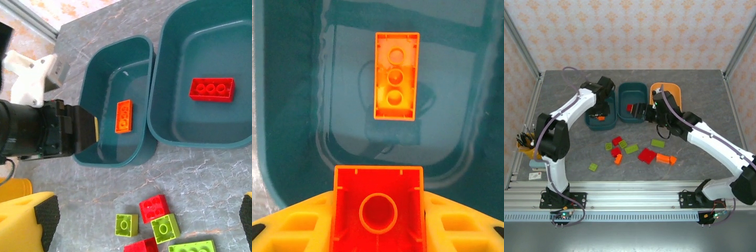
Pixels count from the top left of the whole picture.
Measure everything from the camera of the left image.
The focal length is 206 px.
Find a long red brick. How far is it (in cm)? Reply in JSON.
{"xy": [212, 89], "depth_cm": 32.0}
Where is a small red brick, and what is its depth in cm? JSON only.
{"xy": [154, 207], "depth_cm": 31.2}
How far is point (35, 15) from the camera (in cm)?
67.7
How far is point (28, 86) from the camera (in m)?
0.24
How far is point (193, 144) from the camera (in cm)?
25.8
